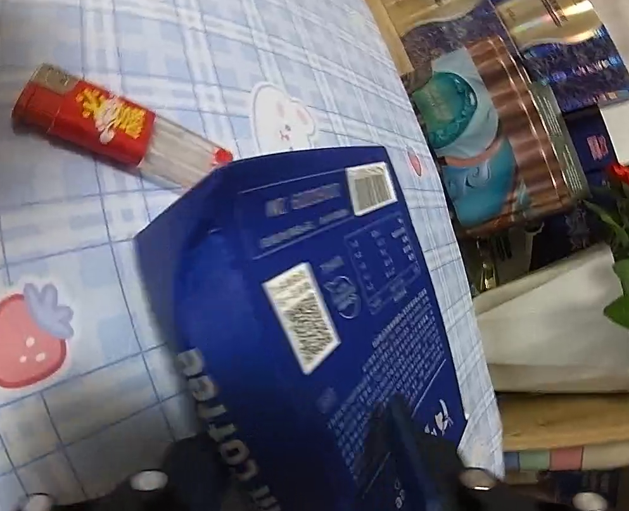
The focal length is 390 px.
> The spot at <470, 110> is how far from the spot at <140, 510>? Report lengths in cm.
Roughly 41.7 cm.
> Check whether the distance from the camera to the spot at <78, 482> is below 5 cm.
Nope
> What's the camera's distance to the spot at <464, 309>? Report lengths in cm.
About 34.3 cm from the camera.
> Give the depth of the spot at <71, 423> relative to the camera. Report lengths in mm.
It's roughly 83 mm from the lens.
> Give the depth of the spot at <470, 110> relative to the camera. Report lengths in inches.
About 14.4 in from the camera.
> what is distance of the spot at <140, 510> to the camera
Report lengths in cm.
It's roughly 5.8 cm from the lens.
